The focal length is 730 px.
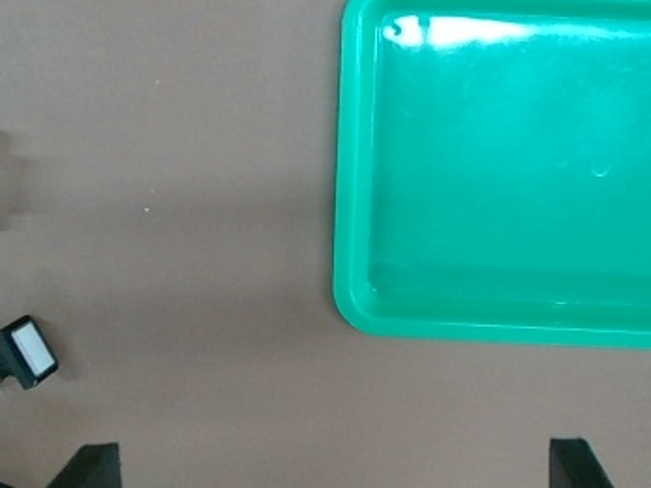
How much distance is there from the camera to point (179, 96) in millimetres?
547

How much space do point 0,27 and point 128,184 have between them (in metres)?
0.150

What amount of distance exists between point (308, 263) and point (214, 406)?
14.0cm

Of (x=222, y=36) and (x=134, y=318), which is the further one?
(x=134, y=318)

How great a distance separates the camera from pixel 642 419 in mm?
562

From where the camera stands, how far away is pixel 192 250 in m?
0.572

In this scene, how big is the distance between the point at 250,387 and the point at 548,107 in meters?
0.317

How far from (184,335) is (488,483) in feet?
0.883

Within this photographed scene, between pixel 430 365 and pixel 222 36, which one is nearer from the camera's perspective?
pixel 222 36

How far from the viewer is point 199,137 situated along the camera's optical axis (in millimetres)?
552

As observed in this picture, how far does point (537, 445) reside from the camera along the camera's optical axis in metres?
0.576

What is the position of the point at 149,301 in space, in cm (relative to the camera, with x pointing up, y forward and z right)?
(-4.4, 58.4, -13.7)

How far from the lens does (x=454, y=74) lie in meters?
0.522

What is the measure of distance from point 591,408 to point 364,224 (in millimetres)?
230

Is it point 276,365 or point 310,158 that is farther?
point 276,365

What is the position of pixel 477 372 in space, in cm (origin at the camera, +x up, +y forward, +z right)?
(-10.0, 56.8, 11.9)

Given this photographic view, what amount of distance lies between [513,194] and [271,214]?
184 millimetres

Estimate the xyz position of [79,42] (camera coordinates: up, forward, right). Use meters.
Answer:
(0.151, 0.547, -0.183)

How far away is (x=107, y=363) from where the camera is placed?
600mm

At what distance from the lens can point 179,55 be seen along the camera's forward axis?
541mm

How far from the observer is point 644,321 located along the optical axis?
529 millimetres
